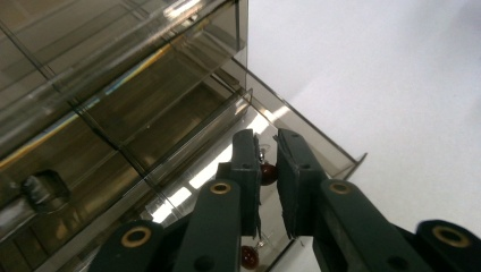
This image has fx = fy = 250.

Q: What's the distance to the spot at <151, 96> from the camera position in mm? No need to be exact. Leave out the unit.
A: 97
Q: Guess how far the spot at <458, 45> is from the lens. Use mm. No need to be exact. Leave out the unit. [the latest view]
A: 221
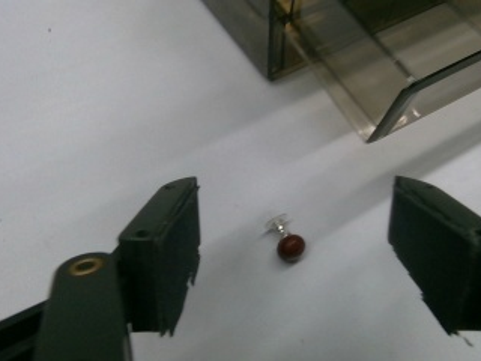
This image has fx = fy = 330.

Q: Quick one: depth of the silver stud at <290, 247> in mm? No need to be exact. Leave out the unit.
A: 126
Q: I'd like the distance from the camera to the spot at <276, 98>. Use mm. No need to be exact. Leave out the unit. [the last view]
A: 167
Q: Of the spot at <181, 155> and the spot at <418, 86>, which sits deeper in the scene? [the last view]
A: spot at <181, 155>
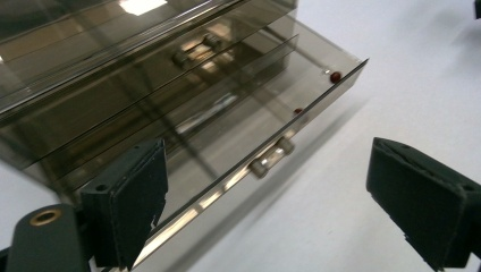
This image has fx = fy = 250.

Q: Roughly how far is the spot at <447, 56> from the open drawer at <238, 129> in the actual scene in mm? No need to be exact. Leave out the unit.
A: 269
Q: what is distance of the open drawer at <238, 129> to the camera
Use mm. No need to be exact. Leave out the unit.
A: 230
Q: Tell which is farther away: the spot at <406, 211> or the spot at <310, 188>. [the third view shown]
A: spot at <310, 188>
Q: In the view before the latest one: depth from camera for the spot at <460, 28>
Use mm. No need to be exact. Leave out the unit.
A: 186
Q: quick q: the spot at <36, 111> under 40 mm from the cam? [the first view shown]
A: nope
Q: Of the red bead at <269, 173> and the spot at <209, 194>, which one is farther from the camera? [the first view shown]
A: red bead at <269, 173>
